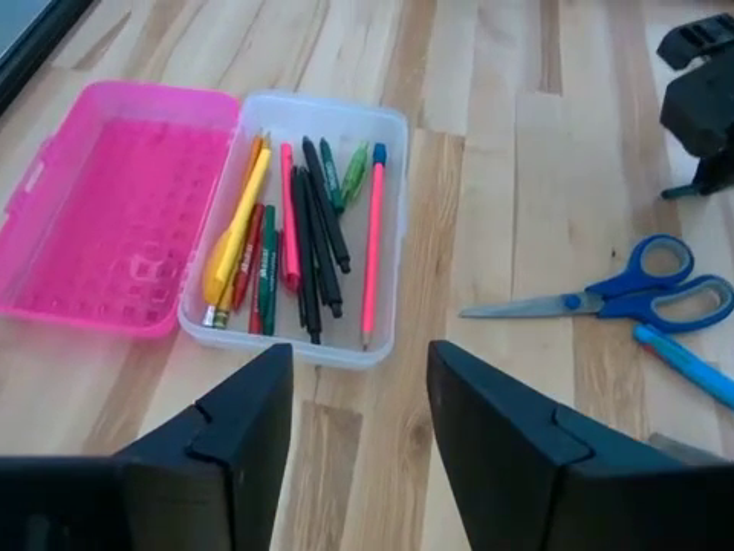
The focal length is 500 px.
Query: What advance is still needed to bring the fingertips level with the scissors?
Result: 22.8 cm.
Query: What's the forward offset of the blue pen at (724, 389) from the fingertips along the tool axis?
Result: 17.4 cm.
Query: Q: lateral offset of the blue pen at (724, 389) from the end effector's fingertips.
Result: Right by 24.7 cm.
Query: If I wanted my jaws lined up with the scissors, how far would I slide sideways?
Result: Right by 20.9 cm.
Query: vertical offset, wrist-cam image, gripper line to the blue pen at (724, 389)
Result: Down by 11.6 cm.
